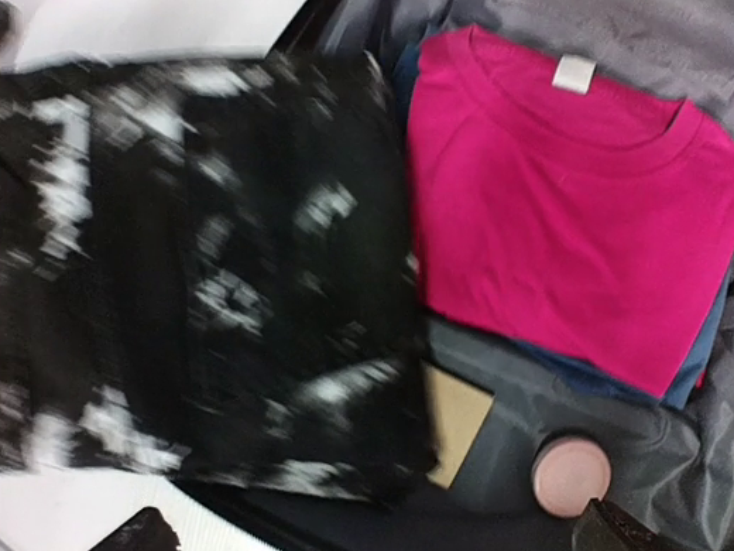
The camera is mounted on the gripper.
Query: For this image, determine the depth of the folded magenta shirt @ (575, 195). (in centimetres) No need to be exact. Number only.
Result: 29
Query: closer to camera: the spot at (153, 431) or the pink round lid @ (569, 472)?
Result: spot at (153, 431)
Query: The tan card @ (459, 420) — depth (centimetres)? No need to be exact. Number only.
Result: 31
